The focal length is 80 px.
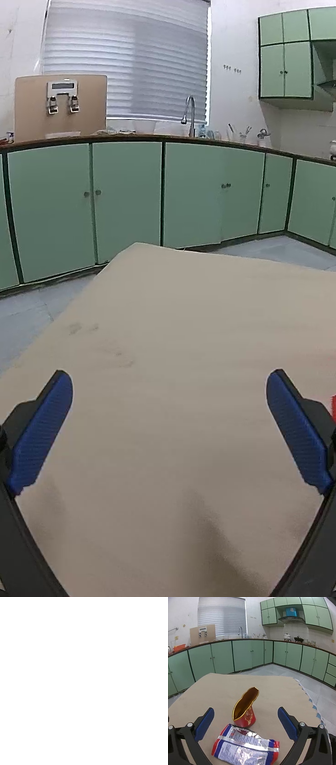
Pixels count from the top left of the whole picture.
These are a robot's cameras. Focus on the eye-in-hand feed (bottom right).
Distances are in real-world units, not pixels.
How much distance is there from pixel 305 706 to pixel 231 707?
243 mm

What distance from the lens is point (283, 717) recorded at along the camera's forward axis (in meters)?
0.088

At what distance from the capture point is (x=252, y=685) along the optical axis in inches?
13.27

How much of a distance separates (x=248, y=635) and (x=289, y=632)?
1378 millimetres

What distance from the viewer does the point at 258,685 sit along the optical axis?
336mm

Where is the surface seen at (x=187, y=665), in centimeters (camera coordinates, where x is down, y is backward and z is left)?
(-29.1, -102.6, 109.8)

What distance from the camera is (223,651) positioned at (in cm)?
138.4

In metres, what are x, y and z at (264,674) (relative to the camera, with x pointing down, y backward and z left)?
(-0.156, -1.741, -0.285)

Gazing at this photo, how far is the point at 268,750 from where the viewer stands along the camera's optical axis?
104 millimetres

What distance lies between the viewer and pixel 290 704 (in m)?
0.227

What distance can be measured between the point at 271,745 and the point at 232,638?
5.831 ft

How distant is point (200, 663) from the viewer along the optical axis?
118.0 cm

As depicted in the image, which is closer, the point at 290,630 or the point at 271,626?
the point at 290,630

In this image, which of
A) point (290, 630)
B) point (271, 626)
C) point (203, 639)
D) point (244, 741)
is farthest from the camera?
point (271, 626)

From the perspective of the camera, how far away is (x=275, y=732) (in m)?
0.149

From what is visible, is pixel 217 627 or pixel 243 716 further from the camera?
pixel 217 627

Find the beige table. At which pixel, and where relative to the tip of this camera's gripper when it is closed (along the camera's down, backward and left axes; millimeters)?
[220, 690], offset (-6, -180, 123)

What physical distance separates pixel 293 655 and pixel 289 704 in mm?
2035
